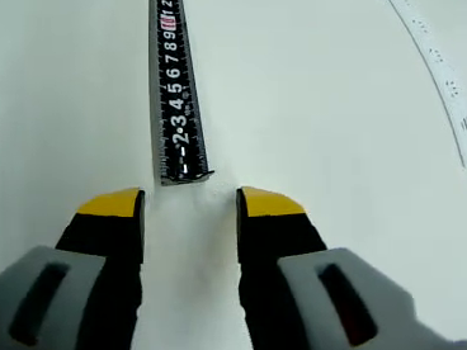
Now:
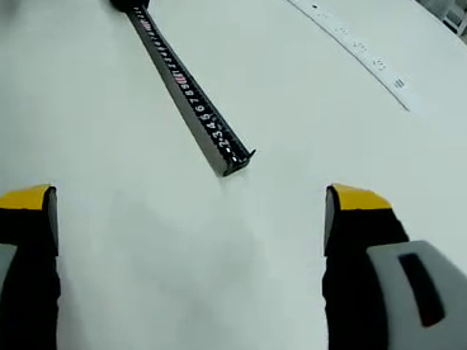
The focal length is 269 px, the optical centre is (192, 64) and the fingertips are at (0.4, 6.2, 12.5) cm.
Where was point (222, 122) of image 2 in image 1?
[194, 105]
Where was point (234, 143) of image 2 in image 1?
[195, 144]
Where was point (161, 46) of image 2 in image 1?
out of view
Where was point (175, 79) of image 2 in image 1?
[160, 22]
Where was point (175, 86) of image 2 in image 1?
[155, 32]
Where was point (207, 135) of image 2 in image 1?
[162, 118]
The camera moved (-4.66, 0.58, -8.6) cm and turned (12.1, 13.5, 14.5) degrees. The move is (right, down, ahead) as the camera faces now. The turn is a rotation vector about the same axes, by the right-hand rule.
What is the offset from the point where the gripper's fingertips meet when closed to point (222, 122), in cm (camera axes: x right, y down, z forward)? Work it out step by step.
Match in image 1: (194, 105)
Lens distortion: small
Without the rotation = (194, 105) rotated by (-12.1, -13.5, -14.5) degrees = (147, 174)
Disparity in x = 147 - 222 = -75 px
Pixels from centre = 147 - 192 = -45 px
Depth = (focal length * move right - pixels from centre * move ahead) / disparity = (269 * (-4.66) - (-45) * (-8.6)) / (-75) = (-1253.54 - 387) / (-75) = -1640.54 / (-75) = 21.9 cm
Right of the camera = (x - centre x) * depth / focal length = (222 - 192) * 21.9 / 269 = 2.4 cm
Down from the camera = (y - centre y) * depth / focal length = (122 - 64) * 21.9 / 269 = 4.7 cm
Offset = (right, down, depth) - fingertips = (2.4, 4.7, 21.9) - (0.4, 6.2, 12.5) = (2.0, -1.5, 9.4) cm
Would the fingertips close on that exact spot? no
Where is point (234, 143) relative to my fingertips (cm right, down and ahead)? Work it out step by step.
Match in image 1: (195, 144)
Lens distortion: small
Without the rotation = (195, 144) rotated by (-12.1, -13.5, -14.5) degrees = (159, 217)
Disparity in x = 159 - 234 = -75 px
Pixels from centre = 159 - 192 = -33 px
Depth = (focal length * move right - pixels from centre * move ahead) / disparity = (269 * (-4.66) - (-33) * (-8.6)) / (-75) = (-1253.54 - 283.8) / (-75) = -1537.34 / (-75) = 20.5 cm
Right of the camera ~ 3.3 cm
Down from the camera ~ 6.2 cm
Offset = (right, down, depth) - fingertips = (3.3, 6.2, 20.5) - (0.4, 6.2, 12.5) = (2.9, 0.0, 8.0) cm
Would the fingertips close on that exact spot? no
